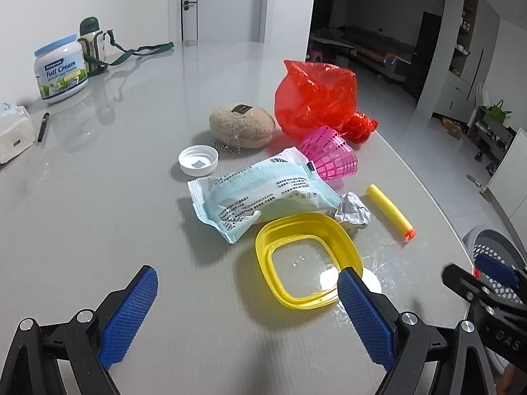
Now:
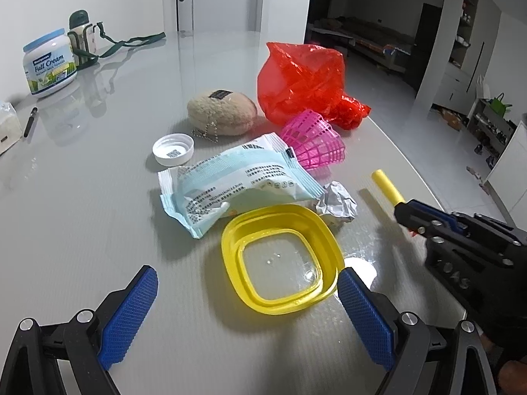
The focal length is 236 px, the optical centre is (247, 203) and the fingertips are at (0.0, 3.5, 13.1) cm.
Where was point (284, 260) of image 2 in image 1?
[308, 263]
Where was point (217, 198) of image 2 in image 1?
[250, 207]
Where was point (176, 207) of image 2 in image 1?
[208, 214]
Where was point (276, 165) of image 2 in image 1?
[301, 177]
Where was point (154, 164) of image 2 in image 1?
[179, 173]
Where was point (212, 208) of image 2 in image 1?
[245, 216]
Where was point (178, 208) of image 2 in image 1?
[210, 215]
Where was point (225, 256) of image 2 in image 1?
[259, 259]
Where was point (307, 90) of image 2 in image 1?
[323, 107]
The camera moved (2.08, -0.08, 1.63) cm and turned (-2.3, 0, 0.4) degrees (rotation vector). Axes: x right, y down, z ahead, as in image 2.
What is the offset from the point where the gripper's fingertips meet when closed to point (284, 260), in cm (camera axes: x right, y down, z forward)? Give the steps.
Same point in image 1: (308, 263)
Lens distortion: small
With the camera's turn undone = (308, 263) rotated by (2.3, 0, -0.4) degrees = (308, 253)
Disparity in x = 308 − 284 = 24 px
Pixels from centre = 308 − 247 = 61 px
Depth = (focal length × move right − pixels from centre × move ahead) / disparity = (236 × 2.08 − 61 × 1.63) / 24 = (490.88 − 99.43) / 24 = 391.45 / 24 = 16.3 cm
Right of the camera = (x − centre x) × depth / focal length = (284 − 247) × 16.3 / 236 = 2.6 cm
Down from the camera = (y − centre y) × depth / focal length = (260 − 203) × 16.3 / 236 = 3.9 cm
From the fingertips = (right, down, depth) − fingertips = (2.6, 3.9, 16.3) − (0.0, 3.5, 13.1) = (2.6, 0.4, 3.2) cm
Between the fingers? no
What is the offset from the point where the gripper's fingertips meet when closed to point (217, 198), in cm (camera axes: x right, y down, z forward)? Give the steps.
Same point in image 1: (250, 207)
Lens distortion: small
With the camera's turn undone = (250, 207) rotated by (2.3, 0, -0.4) degrees = (250, 198)
Disparity in x = 250 − 217 = 33 px
Pixels from centre = 250 − 247 = 3 px
Depth = (focal length × move right − pixels from centre × move ahead) / disparity = (236 × 2.08 − 3 × 1.63) / 33 = (490.88 − 4.89) / 33 = 485.99 / 33 = 14.7 cm
Right of the camera = (x − centre x) × depth / focal length = (217 − 247) × 14.7 / 236 = -1.9 cm
Down from the camera = (y − centre y) × depth / focal length = (198 − 203) × 14.7 / 236 = -0.3 cm
From the fingertips = (right, down, depth) − fingertips = (-1.9, -0.3, 14.7) − (0.0, 3.5, 13.1) = (-1.9, -3.8, 1.6) cm
Between the fingers? no
